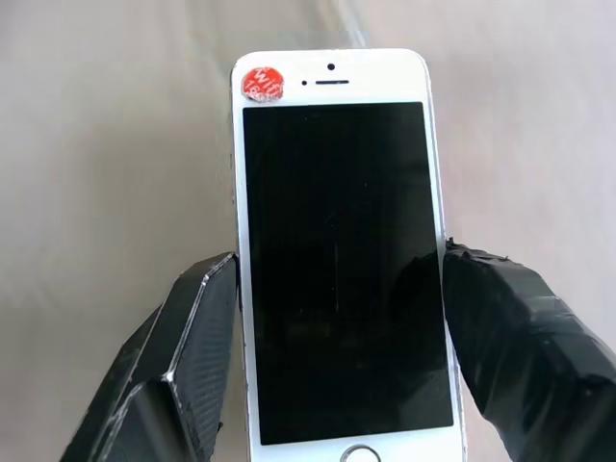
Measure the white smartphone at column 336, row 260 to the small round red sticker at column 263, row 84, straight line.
My estimate is 5.4 cm.
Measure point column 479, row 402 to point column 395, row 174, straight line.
My estimate is 5.8 cm.
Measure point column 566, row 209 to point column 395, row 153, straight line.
My estimate is 7.4 cm.
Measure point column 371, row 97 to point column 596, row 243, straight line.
My estimate is 9.3 cm.
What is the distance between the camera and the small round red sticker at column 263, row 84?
I'd estimate 10.7 cm.
